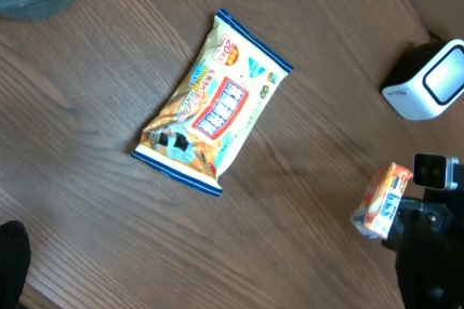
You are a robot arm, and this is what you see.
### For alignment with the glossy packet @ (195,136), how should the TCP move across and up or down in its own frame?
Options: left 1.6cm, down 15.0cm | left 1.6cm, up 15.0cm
left 1.6cm, down 15.0cm

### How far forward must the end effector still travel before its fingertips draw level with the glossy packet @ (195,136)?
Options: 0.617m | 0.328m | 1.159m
0.328m

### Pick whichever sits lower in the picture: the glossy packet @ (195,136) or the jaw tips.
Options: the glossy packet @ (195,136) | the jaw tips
the jaw tips

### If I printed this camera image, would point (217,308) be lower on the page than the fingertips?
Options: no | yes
yes

